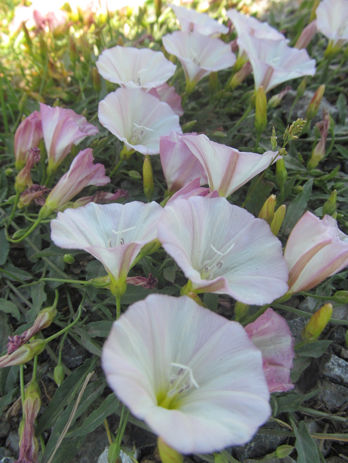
Q: Determine whether the pink furled bud at column 273, row 348 or the green leaf at column 297, row 208 is closer to the camera.
A: Looks like the pink furled bud.
Q: Does the trumpet-shaped flower at column 186, row 374 surpass 3.6 cm in width? Answer yes or no.
A: No.
Q: Let me know the depth of the trumpet-shaped flower at column 186, row 374. Roughly is fine.
A: It's about 7 cm away.
